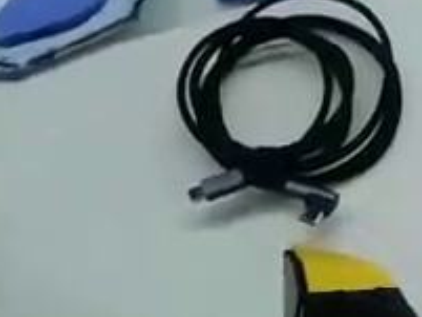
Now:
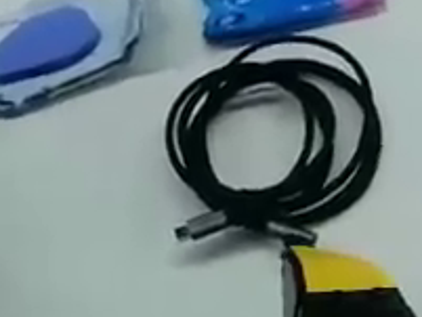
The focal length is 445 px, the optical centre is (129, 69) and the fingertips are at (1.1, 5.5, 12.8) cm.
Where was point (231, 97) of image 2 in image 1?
[245, 53]
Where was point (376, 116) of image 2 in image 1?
[396, 73]
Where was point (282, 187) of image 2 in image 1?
[300, 145]
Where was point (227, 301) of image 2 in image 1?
[240, 270]
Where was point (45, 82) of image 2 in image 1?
[50, 44]
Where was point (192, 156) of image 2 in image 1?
[204, 114]
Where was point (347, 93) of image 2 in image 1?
[365, 49]
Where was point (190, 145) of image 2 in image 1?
[202, 103]
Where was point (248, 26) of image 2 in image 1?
out of view
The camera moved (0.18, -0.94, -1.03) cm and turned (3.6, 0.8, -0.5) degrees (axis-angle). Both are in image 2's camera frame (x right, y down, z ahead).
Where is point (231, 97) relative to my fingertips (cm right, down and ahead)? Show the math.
Match in image 1: (245, 53)
Lens distortion: too large to triangulate
Depth by eye ≈ 25.8 cm
Right of the camera = (x - centre x) · depth / focal length = (231 - 129) · 25.8 / 445 = 5.9 cm
Down from the camera = (y - centre y) · depth / focal length = (97 - 69) · 25.8 / 445 = 1.6 cm
Offset = (right, down, depth) - fingertips = (5.9, 1.6, 25.8) - (1.1, 5.5, 12.8) = (4.8, -3.9, 13.0) cm
Would closing now pinch that exact spot? no
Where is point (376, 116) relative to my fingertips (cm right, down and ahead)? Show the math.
Match in image 1: (396, 73)
Lens distortion: too large to triangulate
Depth by eye ≈ 19.5 cm
Right of the camera ≈ 12.2 cm
Down from the camera ≈ 2.3 cm
Offset = (right, down, depth) - fingertips = (12.2, 2.3, 19.5) - (1.1, 5.5, 12.8) = (11.1, -3.2, 6.7) cm
Would closing now pinch that exact spot? no
